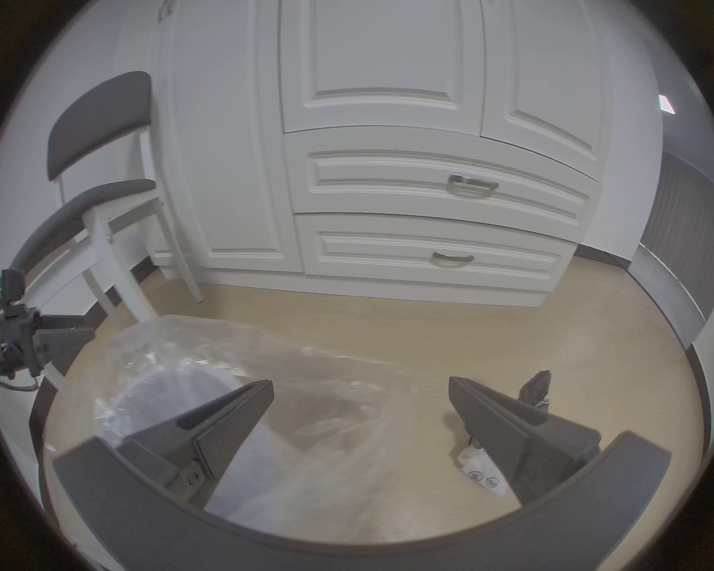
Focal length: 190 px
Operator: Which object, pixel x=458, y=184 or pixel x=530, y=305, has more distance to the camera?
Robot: That's pixel x=530, y=305.
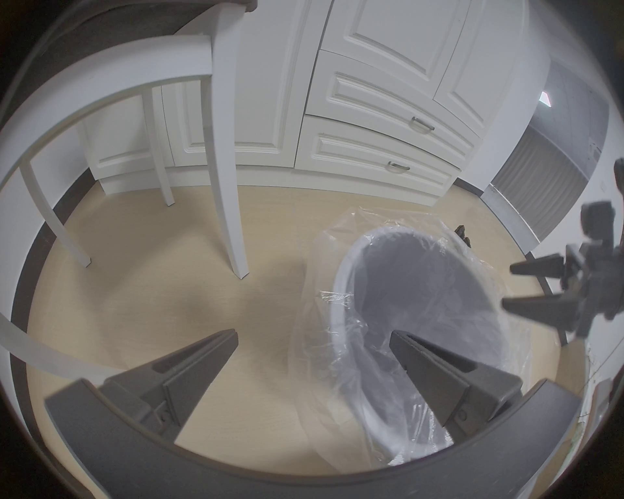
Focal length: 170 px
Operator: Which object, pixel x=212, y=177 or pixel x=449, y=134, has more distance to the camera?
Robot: That's pixel x=449, y=134.
